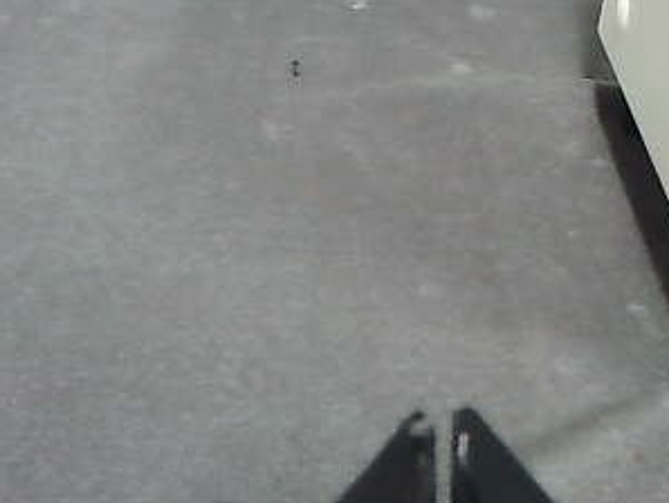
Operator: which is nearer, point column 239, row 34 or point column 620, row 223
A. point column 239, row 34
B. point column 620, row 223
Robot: B
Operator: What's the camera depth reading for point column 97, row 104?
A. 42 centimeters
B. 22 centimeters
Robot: A
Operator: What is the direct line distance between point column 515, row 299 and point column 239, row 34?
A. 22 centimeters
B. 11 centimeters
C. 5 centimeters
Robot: A
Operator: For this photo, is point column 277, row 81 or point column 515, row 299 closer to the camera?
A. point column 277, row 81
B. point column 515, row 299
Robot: B
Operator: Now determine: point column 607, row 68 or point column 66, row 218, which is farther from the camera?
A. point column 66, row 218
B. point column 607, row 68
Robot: B
